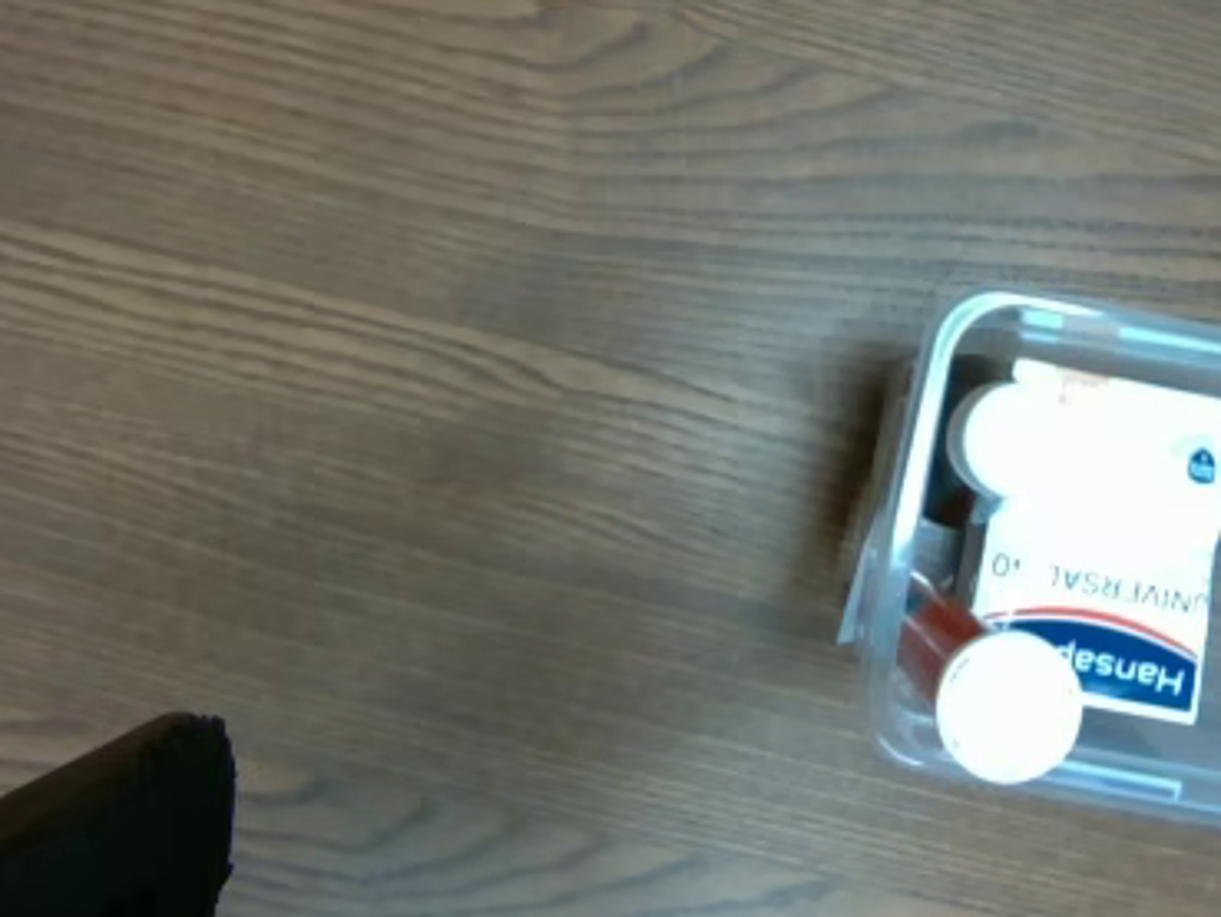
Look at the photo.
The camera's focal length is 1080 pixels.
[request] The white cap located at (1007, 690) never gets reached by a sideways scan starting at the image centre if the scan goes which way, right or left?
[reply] Left
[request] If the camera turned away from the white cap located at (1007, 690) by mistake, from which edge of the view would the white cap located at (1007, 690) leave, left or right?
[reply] Right
